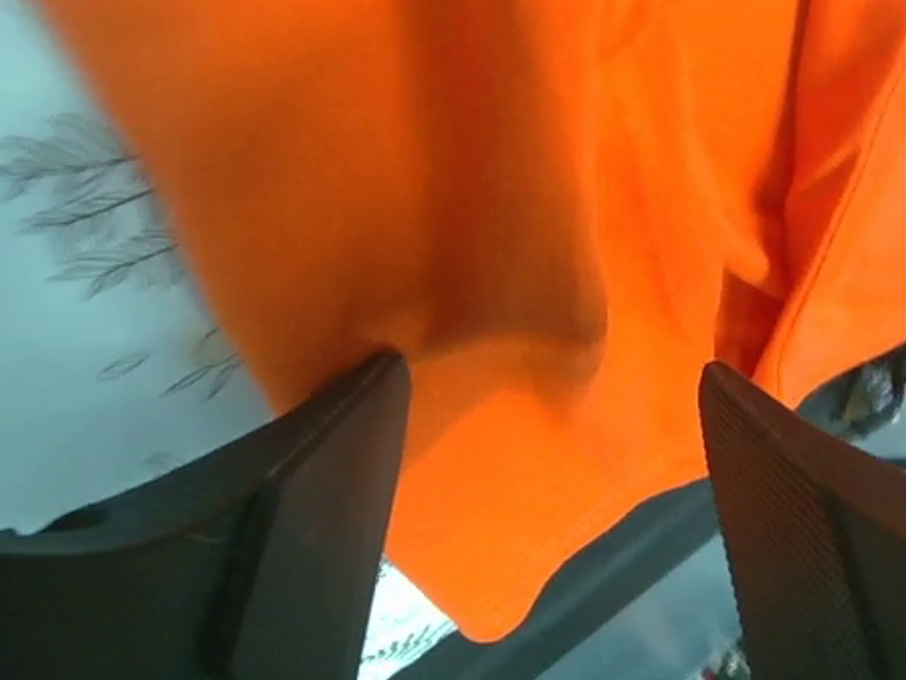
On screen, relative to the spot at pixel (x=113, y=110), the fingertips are lower.
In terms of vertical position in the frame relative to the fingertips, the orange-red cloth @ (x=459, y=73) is further up.
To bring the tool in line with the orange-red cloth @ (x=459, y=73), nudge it left.
